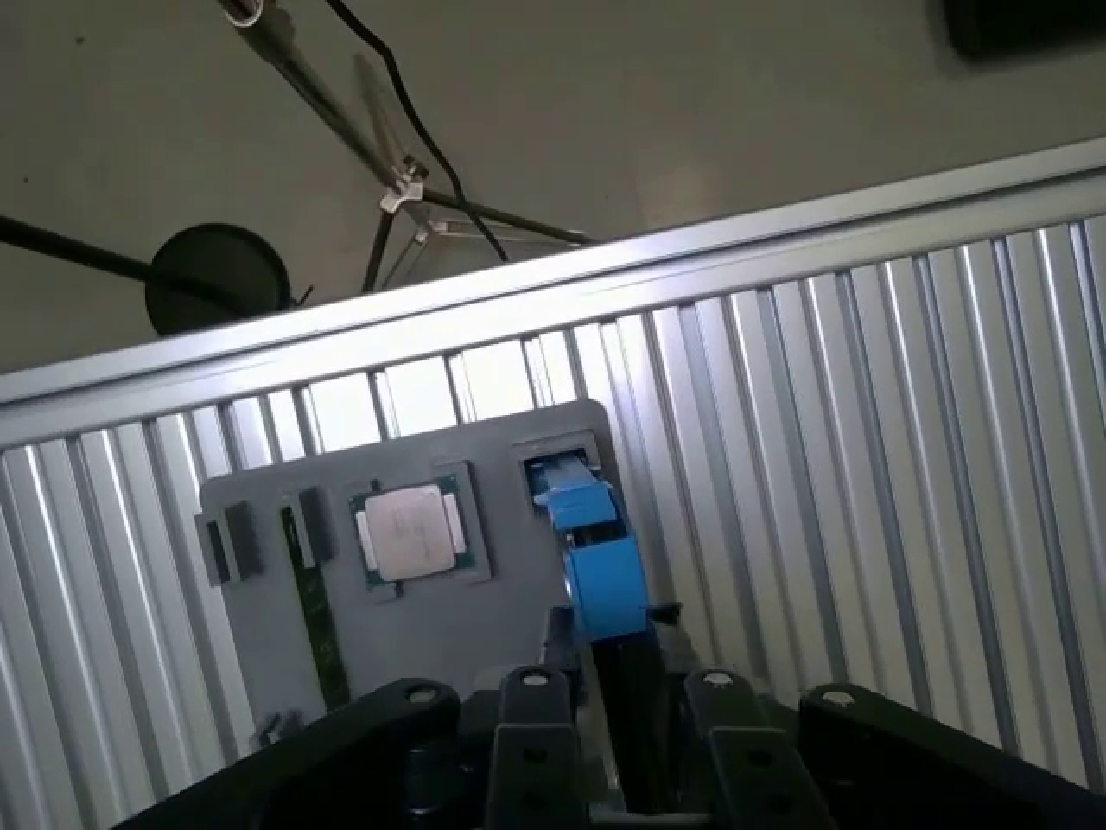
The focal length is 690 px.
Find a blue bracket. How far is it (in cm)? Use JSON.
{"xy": [605, 571], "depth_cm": 18.5}
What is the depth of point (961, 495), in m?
0.347
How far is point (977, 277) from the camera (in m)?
0.343
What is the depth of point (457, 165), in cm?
113.7
